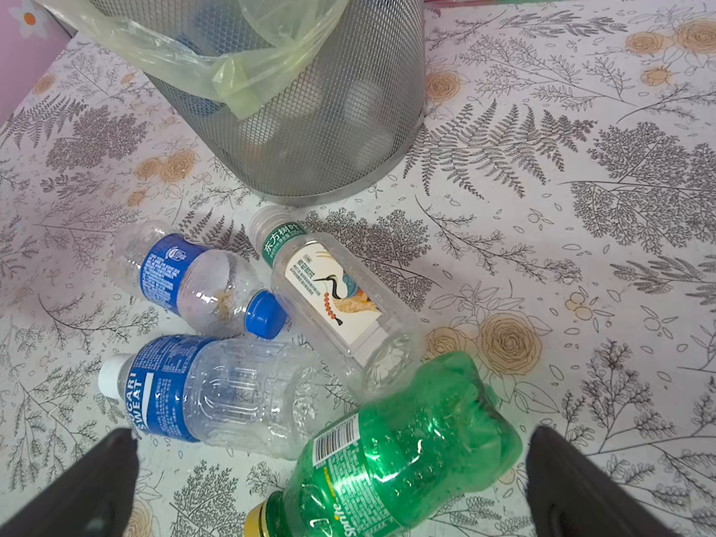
- Does the Pocari Sweat bottle at (212, 390) fall inside the left half of the frame?
- yes
- Which side of the blue-capped bottle at (193, 281), left or right from the camera's view, can a gripper come in from sideways with no risk of bumping the dented green Sprite bottle at (391, 470)?
- left
- To tap the Pocari Sweat bottle at (212, 390) on the edge nearest to the gripper, which edge should the gripper aim for, left or right as seen by the camera?
- right
- Which of the dented green Sprite bottle at (391, 470) or the blue-capped bottle at (193, 281) could a straight wire from the camera reach using the shorter length?
- the dented green Sprite bottle
- If the photo is flipped horizontally, on which side of the bird-label bottle at (336, 296) would the blue-capped bottle at (193, 281) appear: right or left?
- right
